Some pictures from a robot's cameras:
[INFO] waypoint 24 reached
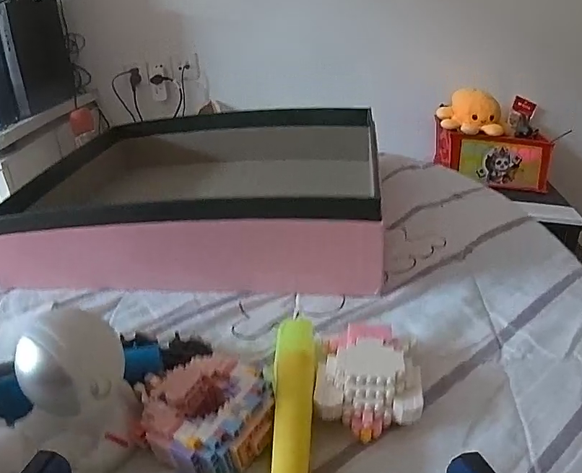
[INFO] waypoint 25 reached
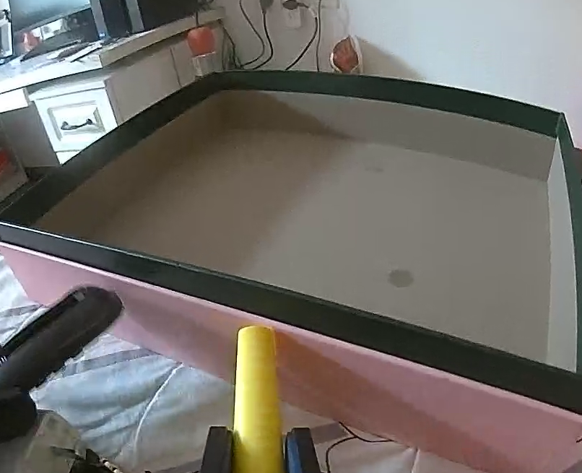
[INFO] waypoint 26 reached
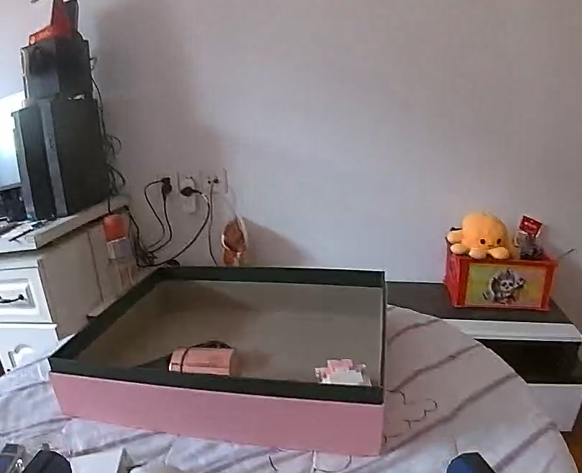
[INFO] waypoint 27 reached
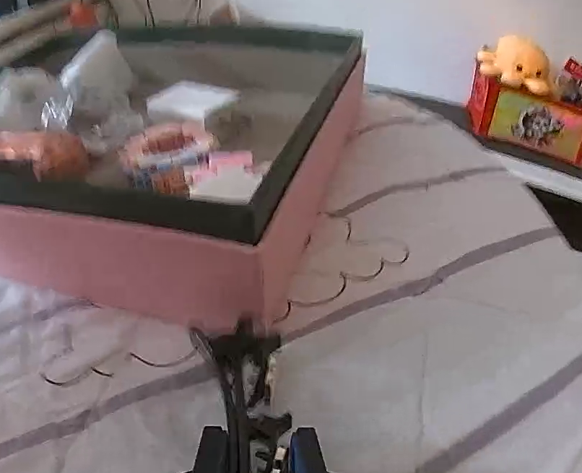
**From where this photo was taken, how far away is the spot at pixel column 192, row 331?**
6.3 inches

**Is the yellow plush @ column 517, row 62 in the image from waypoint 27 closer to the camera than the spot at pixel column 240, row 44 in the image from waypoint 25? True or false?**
True

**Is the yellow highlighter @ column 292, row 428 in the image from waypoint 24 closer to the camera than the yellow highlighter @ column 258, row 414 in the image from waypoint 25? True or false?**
False

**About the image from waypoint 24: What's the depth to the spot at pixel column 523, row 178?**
46.1 inches

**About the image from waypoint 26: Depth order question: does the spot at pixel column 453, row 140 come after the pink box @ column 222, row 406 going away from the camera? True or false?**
True

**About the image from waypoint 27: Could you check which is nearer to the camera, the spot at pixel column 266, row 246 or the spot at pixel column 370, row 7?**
The spot at pixel column 266, row 246

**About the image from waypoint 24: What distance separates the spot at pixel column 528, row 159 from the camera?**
45.1 inches

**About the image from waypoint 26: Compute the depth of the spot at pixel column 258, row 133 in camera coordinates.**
56.5 inches

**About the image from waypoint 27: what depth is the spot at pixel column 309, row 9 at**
45.6 inches

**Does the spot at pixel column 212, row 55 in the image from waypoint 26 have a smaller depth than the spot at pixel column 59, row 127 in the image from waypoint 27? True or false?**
False

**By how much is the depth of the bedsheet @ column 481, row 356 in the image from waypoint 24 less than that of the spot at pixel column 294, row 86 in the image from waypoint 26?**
46.6 inches

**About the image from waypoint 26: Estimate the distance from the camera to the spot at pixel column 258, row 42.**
53.6 inches

